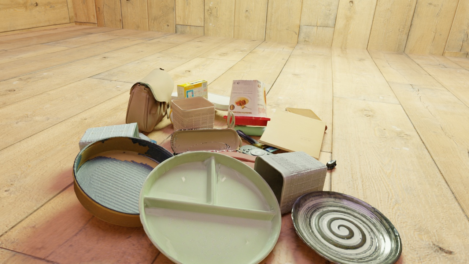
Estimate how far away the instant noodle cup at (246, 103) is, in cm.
94.3
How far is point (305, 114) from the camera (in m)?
1.01
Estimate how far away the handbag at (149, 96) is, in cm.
94.5
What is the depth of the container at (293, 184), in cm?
64.4
